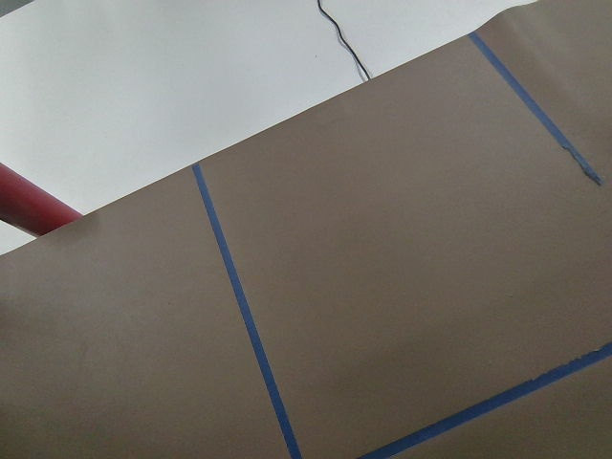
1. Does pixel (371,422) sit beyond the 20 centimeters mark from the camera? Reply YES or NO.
YES.
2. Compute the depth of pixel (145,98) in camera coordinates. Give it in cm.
80.8 centimeters.
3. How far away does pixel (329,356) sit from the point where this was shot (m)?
0.459 meters.
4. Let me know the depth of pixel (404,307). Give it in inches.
18.2 inches.
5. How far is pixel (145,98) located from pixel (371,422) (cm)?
67.1 centimeters.
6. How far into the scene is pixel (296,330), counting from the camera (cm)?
47.6 centimeters.
